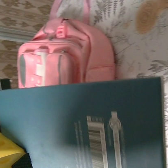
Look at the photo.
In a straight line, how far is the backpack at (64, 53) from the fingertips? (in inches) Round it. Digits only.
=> 12
